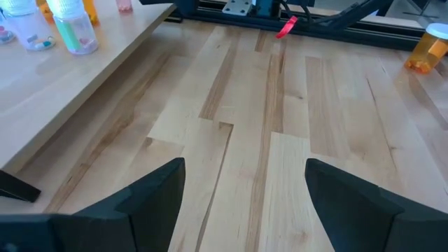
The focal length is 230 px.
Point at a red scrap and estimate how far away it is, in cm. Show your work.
Pixel: (286, 27)
Opposite edges: (279, 38), (295, 16)
Apparent size = √((295 − 279)² + (38 − 16)²) = 27 px
Actual size ≈ 5.3 cm
Depth = focal length × actual size ÷ apparent size = 230 × 5.3 ÷ 27 = 45.1 cm
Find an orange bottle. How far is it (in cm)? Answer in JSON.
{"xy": [427, 49], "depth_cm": 35.2}
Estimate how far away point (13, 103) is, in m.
0.205
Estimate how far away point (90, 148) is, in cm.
22.8
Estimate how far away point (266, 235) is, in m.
0.179
